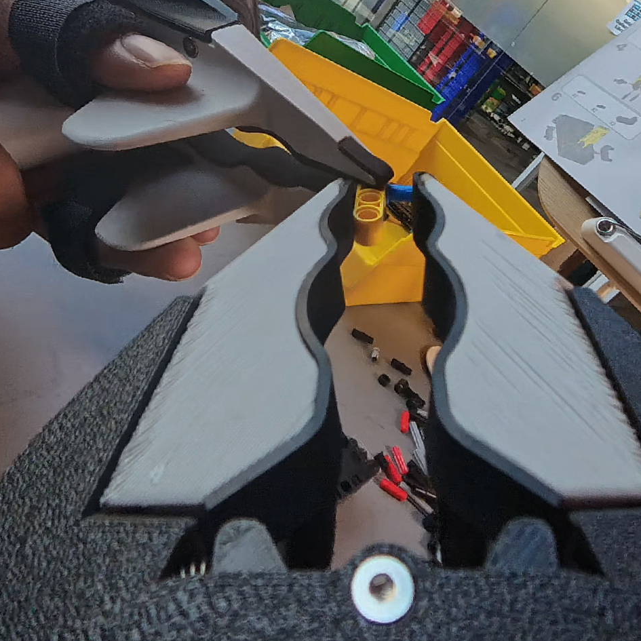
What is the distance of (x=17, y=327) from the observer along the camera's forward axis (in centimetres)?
24.6

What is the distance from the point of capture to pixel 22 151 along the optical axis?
165 mm

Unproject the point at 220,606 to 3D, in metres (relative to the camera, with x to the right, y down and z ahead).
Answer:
(-0.008, 0.025, 0.057)

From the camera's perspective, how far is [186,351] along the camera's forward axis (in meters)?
0.088

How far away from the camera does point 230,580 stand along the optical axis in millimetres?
58

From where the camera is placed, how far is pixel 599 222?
316 millimetres

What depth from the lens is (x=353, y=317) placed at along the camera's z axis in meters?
0.401

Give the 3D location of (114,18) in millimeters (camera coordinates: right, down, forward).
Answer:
(-55, -84, 146)

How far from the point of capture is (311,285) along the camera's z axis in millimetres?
97

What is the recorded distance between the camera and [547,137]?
0.356 m

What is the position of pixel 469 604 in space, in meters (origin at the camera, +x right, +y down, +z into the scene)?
(0.014, 0.025, 0.054)

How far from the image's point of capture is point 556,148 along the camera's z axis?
350 mm
